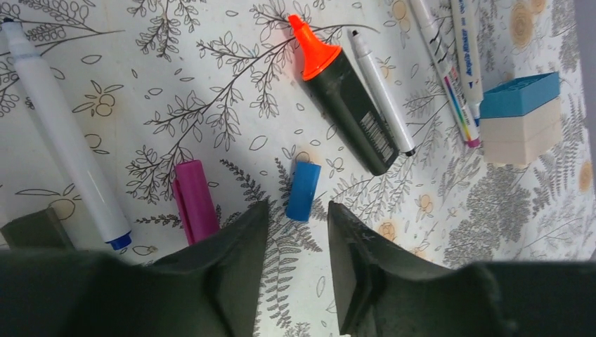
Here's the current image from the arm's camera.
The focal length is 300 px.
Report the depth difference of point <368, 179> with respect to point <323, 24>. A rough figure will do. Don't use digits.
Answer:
One inch.
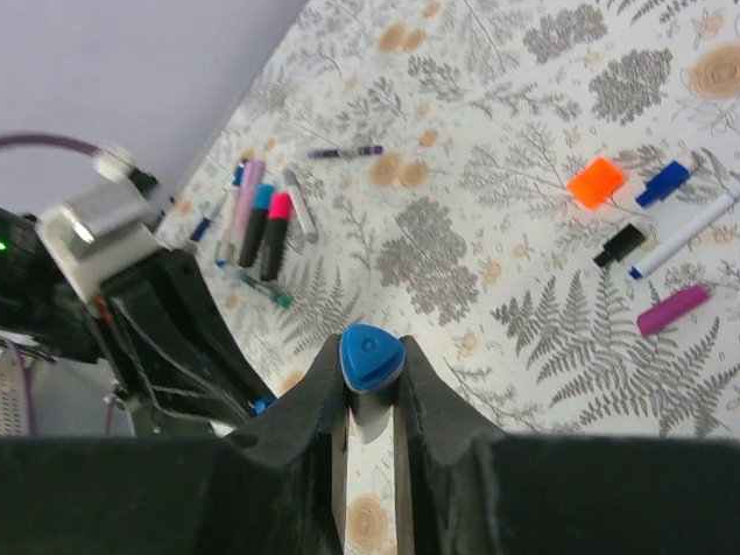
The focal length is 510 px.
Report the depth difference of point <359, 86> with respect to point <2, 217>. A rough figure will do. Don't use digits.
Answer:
Eleven inches.
